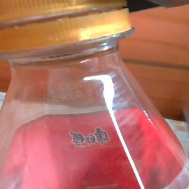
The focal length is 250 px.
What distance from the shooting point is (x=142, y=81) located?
686 millimetres

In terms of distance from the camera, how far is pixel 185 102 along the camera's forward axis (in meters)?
0.70

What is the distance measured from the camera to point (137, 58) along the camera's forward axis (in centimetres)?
66.1

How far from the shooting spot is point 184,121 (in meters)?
0.67

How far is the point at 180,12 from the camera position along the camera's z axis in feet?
1.95

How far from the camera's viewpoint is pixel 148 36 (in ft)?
2.07
